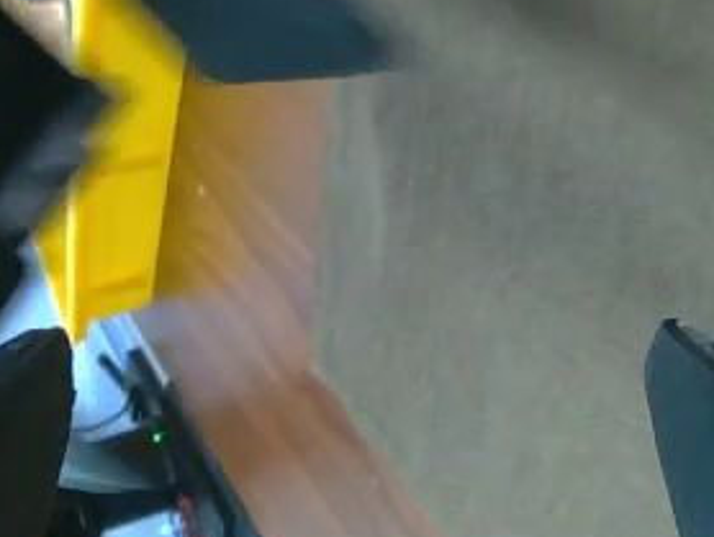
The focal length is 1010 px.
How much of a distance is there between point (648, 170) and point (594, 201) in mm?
23

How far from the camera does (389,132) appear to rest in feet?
1.13

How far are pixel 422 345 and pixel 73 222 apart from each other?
291mm

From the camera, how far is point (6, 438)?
0.400ft

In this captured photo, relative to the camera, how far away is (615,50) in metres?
0.23

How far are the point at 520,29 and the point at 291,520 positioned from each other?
348 millimetres

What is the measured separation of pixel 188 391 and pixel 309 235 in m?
0.28

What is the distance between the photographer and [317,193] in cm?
41.2

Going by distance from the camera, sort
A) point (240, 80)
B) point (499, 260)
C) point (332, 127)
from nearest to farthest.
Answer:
1. point (240, 80)
2. point (499, 260)
3. point (332, 127)

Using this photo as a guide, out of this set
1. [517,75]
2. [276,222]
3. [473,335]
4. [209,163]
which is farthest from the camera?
[209,163]

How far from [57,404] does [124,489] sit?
56.9 cm

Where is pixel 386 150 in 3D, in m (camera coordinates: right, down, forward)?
(0.010, -0.041, 0.348)

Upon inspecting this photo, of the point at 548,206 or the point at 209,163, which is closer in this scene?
the point at 548,206

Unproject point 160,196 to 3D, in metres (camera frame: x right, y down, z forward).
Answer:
(-0.118, -0.044, 0.609)

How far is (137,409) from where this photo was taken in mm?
754

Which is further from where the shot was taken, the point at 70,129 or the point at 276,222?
the point at 276,222

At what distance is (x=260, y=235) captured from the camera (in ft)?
1.58

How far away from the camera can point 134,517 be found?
0.69m

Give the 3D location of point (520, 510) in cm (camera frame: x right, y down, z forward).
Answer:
(5.2, 7.6, 32.3)

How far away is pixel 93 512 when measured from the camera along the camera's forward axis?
67.1cm

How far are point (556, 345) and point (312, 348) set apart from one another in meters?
0.19

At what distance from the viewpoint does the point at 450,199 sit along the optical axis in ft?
1.04

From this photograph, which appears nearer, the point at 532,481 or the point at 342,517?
the point at 532,481
